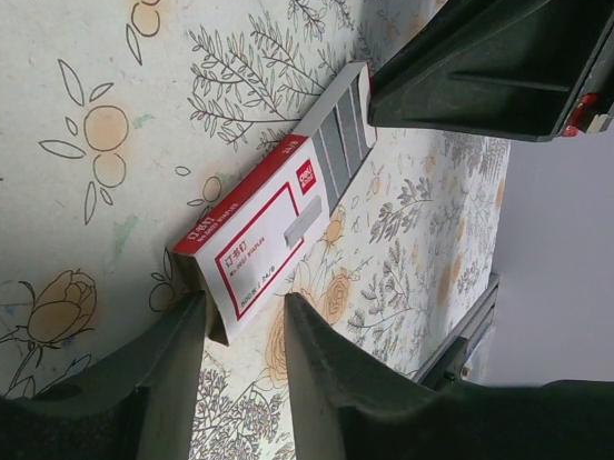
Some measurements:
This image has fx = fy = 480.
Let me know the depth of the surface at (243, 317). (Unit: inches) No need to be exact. 6 in
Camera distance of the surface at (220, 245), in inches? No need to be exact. 5 in
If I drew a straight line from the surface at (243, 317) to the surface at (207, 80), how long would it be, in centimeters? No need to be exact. 7 cm
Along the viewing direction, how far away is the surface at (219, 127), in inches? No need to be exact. 6 in
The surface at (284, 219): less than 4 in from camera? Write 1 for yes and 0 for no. 0
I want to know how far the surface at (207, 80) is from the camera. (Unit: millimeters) 137 mm
